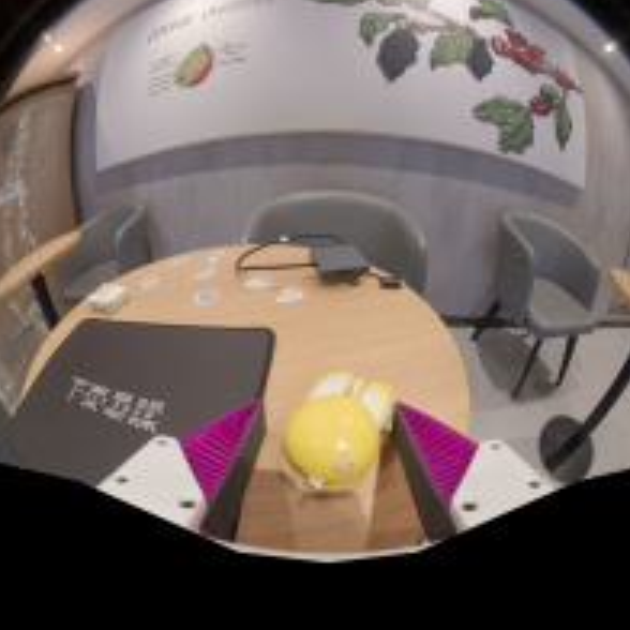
(1) How far do you reckon the black mouse mat at 146,368 is from the round wooden table at 387,329?
a: 25.4 centimeters
b: 11.7 centimeters
c: 5.4 centimeters
d: 55.4 centimeters
Solution: a
(2) How far do you reckon the surface at 448,207 is from the surface at 220,313?
a: 368.2 centimeters
b: 623.1 centimeters
c: 128.6 centimeters
d: 217.6 centimeters
Solution: c
(3) How far do you reckon the surface at 554,294 is from the surface at 377,380?
a: 261.7 centimeters
b: 143.7 centimeters
c: 867.9 centimeters
d: 476.6 centimeters
Solution: b
(4) How far do you reckon the surface at 265,123 is from the surface at 483,377?
a: 107.3 centimeters
b: 385.0 centimeters
c: 164.3 centimeters
d: 251.5 centimeters
Solution: c
